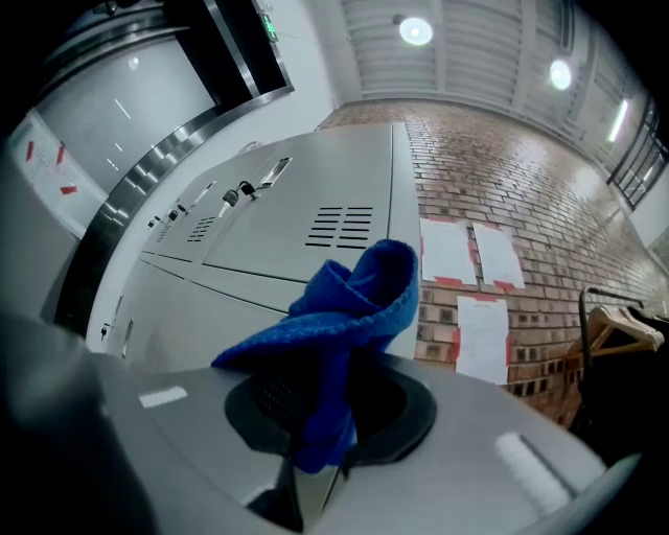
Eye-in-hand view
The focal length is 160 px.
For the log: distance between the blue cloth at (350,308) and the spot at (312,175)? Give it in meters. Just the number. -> 0.247
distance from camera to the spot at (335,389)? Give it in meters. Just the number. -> 0.081
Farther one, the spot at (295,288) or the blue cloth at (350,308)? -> spot at (295,288)
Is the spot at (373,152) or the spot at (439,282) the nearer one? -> spot at (373,152)
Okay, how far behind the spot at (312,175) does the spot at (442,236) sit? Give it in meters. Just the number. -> 0.367
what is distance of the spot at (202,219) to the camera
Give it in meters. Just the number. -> 0.282
